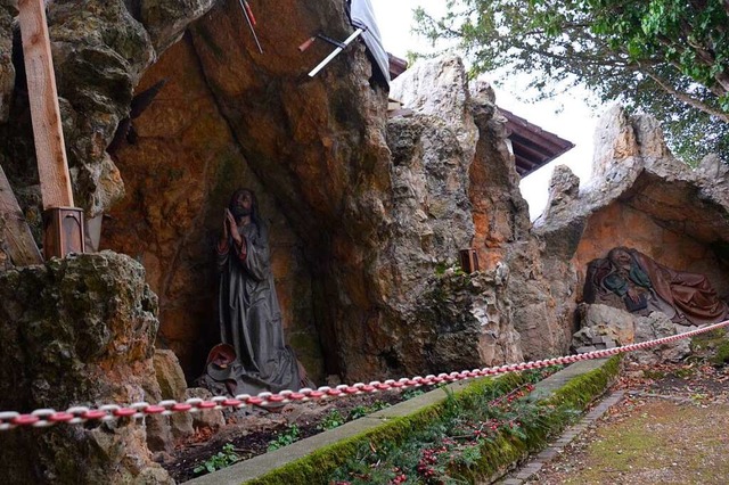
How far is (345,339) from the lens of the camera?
7.71m

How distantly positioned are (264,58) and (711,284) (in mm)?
10885

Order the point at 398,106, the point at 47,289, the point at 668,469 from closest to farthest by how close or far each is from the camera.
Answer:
the point at 47,289 → the point at 668,469 → the point at 398,106

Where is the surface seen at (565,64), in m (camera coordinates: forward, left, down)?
(13.68, -4.31, -3.82)

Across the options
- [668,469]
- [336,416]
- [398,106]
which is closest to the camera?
[668,469]

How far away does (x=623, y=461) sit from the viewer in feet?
16.2

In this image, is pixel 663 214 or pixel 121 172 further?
pixel 663 214

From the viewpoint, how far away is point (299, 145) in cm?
719

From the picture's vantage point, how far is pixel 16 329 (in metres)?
2.83

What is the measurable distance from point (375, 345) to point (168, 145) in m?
3.27

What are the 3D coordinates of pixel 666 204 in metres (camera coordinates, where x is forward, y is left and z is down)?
(13.10, -6.21, -0.78)

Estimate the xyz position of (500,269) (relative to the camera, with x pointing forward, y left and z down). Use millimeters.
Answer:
(7465, -1591, 313)

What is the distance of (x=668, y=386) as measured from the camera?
8.97 meters

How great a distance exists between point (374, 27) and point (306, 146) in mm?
1526

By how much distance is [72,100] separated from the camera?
385cm

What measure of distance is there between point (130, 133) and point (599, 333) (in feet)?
27.7

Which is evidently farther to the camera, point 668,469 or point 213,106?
point 213,106

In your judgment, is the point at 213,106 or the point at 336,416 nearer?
the point at 336,416

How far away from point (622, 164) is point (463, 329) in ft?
25.4

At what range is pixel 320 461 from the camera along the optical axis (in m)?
3.68

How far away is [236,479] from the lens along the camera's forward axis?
3188 mm

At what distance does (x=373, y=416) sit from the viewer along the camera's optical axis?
16.1ft

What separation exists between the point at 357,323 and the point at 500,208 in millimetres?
4525
